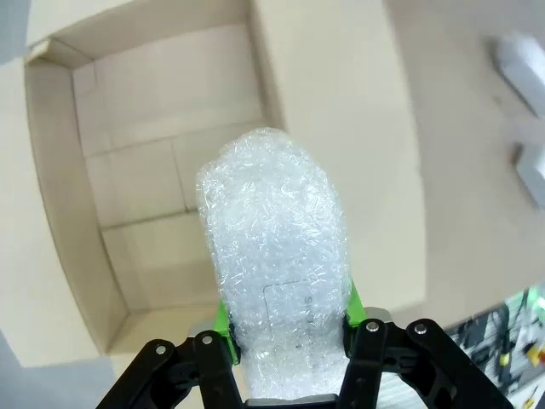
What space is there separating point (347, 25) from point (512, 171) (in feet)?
1.231

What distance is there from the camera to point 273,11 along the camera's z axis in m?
0.233

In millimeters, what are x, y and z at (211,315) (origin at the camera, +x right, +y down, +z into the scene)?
(-74, 135, 363)

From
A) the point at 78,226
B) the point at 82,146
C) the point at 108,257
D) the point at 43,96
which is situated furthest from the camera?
the point at 108,257

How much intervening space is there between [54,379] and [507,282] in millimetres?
895

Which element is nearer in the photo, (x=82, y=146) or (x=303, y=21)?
(x=303, y=21)

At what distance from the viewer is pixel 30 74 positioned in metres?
0.231

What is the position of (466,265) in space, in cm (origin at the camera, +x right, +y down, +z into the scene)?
(31.2, 9.3, 41.9)

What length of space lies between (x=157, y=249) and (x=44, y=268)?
0.148m

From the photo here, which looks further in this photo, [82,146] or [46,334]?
[82,146]

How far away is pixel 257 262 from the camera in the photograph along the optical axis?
0.114m

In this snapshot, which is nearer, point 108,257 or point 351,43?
point 351,43

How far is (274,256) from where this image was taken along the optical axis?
113 millimetres

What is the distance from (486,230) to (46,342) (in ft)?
2.094

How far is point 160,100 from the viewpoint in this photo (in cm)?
33.9

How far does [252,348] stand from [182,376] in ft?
0.119

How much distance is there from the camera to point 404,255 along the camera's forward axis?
0.941 feet

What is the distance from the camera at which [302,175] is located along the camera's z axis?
113mm

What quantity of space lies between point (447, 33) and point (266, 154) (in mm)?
411

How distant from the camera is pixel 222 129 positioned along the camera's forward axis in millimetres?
351

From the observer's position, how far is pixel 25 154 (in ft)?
0.780

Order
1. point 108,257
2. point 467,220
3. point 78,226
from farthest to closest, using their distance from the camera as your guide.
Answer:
point 467,220 > point 108,257 > point 78,226

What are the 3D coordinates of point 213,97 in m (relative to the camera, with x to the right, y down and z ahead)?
(-0.068, -0.129, 0.343)
